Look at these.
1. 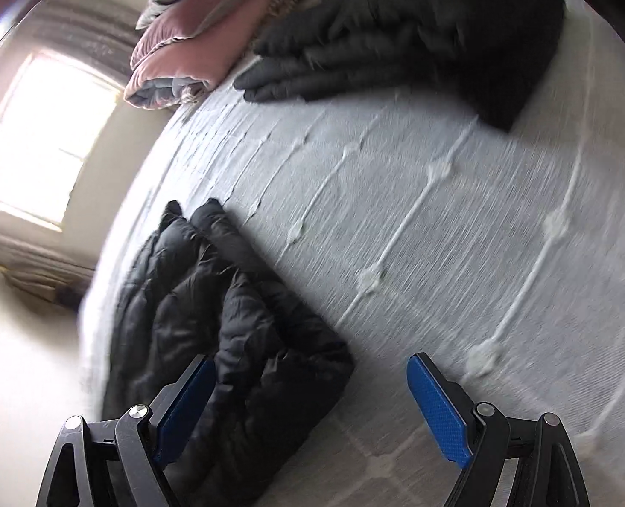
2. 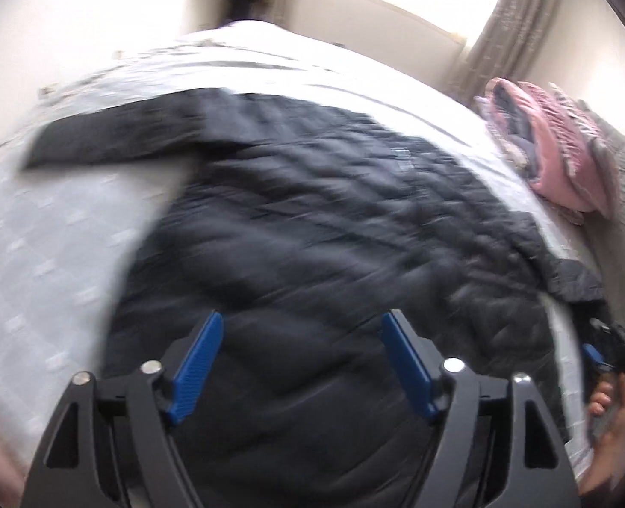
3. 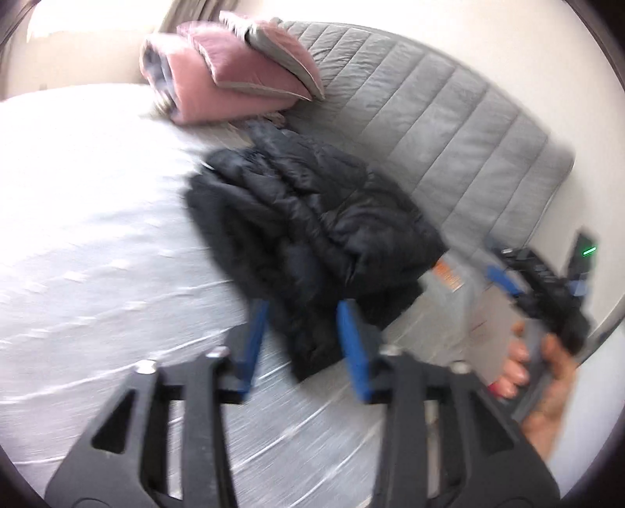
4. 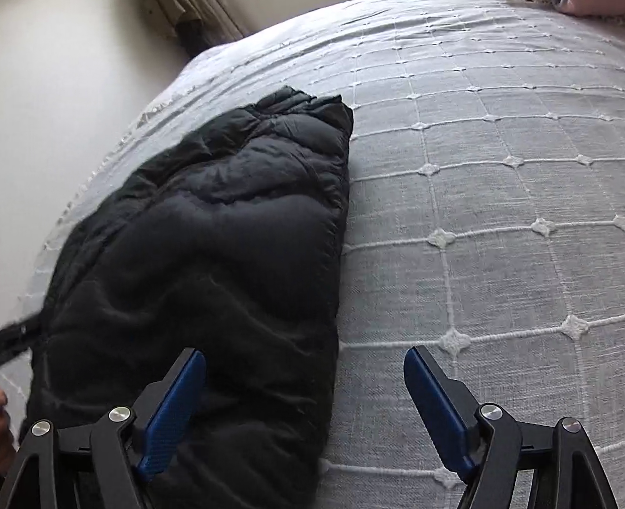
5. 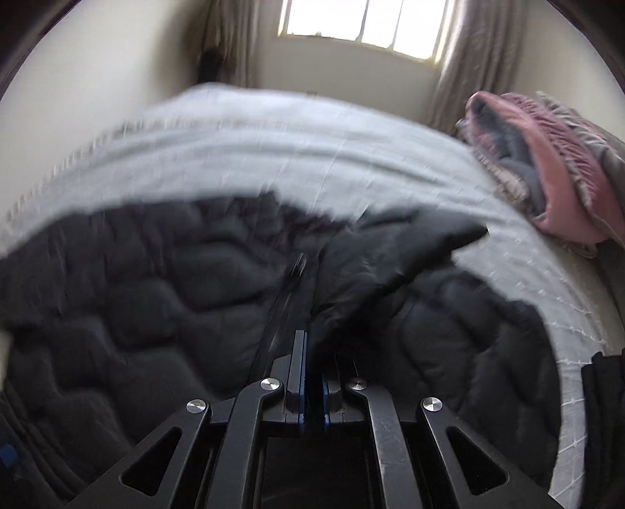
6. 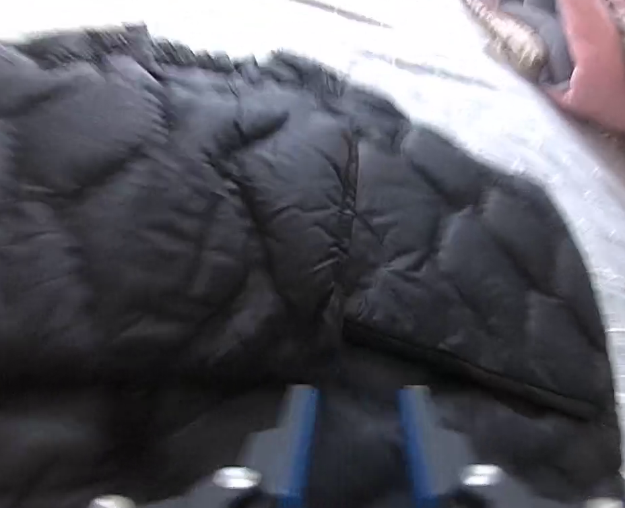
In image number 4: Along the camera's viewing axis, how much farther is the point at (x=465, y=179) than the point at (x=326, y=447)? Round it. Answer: 7cm
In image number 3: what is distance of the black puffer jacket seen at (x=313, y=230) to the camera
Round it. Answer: 24cm
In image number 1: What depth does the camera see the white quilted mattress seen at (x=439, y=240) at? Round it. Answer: 10cm
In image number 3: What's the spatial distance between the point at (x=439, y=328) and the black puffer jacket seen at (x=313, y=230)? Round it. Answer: 31cm
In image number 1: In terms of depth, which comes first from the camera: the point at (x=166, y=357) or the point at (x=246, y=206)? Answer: the point at (x=166, y=357)
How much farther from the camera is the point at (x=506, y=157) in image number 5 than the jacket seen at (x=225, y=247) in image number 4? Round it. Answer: 38cm
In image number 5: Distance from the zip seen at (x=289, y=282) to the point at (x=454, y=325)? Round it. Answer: 14cm
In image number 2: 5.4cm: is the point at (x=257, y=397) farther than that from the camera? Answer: yes
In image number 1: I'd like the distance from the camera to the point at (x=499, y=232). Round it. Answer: 9cm
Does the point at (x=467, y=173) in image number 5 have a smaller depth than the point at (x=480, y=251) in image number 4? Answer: no
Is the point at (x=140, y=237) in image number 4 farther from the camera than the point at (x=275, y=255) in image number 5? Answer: no
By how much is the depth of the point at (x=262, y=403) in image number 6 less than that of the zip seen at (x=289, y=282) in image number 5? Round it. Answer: 7cm
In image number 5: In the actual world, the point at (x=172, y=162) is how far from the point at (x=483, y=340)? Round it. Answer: 47cm
